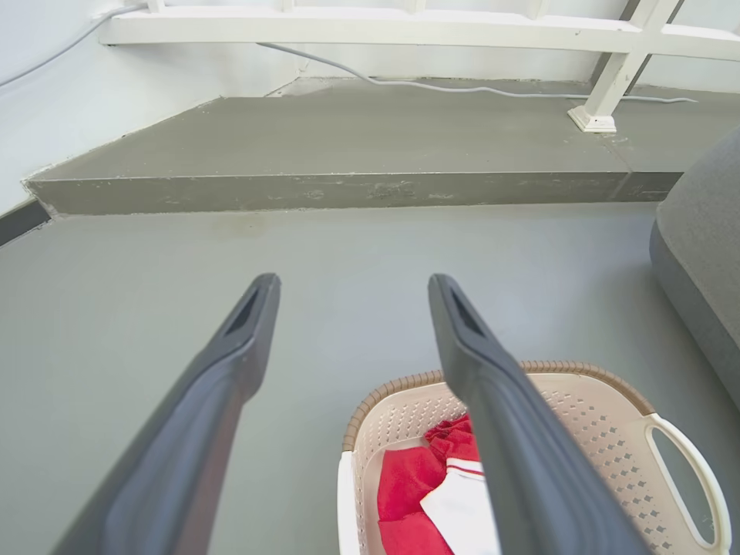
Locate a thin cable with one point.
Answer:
(465,89)

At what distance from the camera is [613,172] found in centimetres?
67.1

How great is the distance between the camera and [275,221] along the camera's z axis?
62.7cm

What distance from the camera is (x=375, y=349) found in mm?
511

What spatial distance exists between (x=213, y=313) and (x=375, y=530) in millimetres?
334

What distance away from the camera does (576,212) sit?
27.74 inches

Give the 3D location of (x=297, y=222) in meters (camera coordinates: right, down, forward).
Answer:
(-0.124, -0.094, 0.629)

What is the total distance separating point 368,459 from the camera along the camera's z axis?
1.283ft

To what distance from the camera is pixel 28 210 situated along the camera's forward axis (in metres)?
0.546

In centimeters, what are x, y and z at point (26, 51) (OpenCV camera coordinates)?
(-45.0, -29.8, 43.1)

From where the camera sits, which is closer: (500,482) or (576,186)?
(500,482)

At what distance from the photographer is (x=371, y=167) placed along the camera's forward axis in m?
0.618

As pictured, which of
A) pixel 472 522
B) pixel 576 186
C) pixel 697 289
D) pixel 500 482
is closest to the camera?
pixel 500 482

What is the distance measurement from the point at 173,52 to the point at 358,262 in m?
0.474

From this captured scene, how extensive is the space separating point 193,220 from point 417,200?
386mm

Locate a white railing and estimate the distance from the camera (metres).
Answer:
[387,27], 0.548 metres

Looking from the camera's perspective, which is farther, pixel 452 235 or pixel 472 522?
pixel 452 235

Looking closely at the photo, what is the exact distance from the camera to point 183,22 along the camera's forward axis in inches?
19.78

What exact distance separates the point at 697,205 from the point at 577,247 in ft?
0.603
